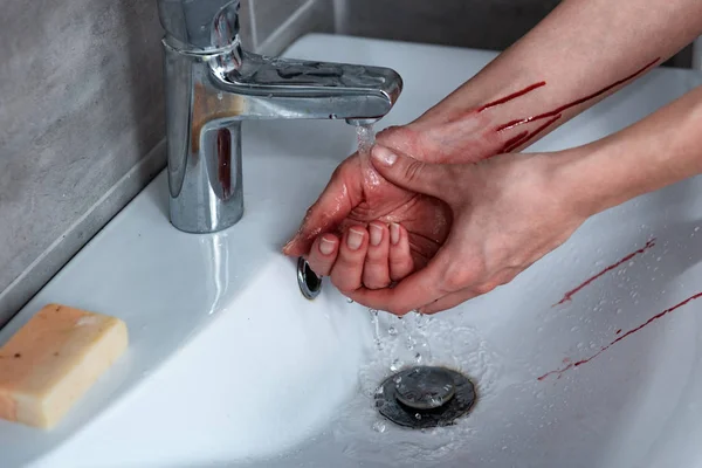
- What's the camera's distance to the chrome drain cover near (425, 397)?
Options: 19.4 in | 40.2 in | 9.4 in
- 40.2 in
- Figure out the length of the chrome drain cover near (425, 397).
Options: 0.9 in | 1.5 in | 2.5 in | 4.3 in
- 2.5 in
